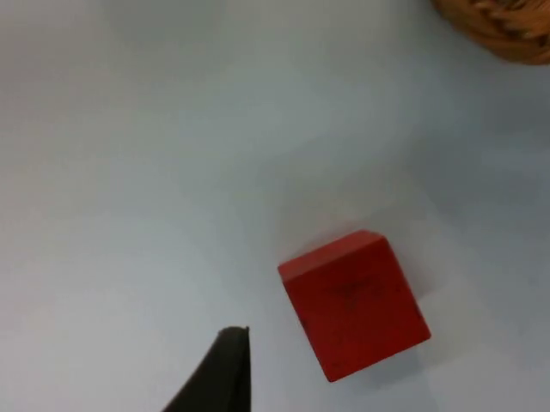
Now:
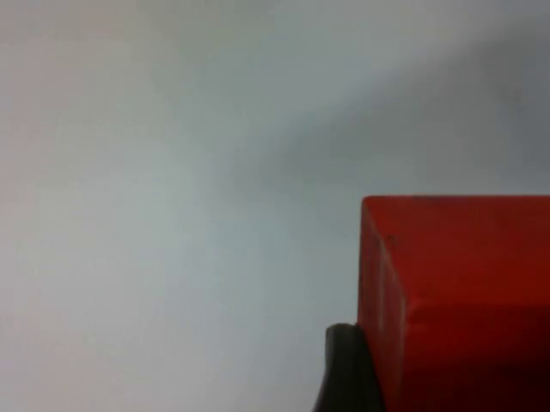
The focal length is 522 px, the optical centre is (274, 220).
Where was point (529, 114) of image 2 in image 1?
[475, 218]
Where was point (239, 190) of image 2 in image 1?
[236, 285]
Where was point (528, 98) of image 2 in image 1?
[473, 205]
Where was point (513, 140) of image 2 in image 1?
[464, 239]
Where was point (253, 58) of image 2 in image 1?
[247, 178]
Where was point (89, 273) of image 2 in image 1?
[103, 363]
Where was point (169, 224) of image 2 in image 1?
[176, 317]
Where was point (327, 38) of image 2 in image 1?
[307, 161]
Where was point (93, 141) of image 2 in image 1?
[113, 247]
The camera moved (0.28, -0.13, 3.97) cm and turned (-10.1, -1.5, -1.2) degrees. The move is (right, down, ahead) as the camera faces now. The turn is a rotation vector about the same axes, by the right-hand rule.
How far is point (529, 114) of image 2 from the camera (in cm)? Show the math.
Same point in image 1: (475, 218)
Lens distortion: small
With the camera's turn undone = (475, 218) rotated by (10.1, 1.5, 1.2) degrees = (495, 129)
Shift in x = 495 − 529 = -34 px
Pixels from centre = 495 − 274 = 221 px
Depth = (focal length × move right − pixels from centre × move ahead) ÷ shift = (522 × 0.28 − 221 × 3.97) ÷ (-34) = (146.16 − 877.37) ÷ (-34) = -731.21 ÷ (-34) = 21.5 cm
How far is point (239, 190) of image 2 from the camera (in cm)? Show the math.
Same point in image 1: (236, 285)
Lens distortion: small
With the camera's turn undone = (236, 285) rotated by (10.1, 1.5, 1.2) degrees = (250, 192)
Shift in x = 250 − 239 = 11 px
Pixels from centre = 250 − 274 = -24 px
Depth = (focal length × move right − pixels from centre × move ahead) ÷ shift = (522 × 0.28 − (-24) × 3.97) ÷ 11 = (146.16 − (-95.28)) ÷ 11 = 241.44 ÷ 11 = 21.9 cm
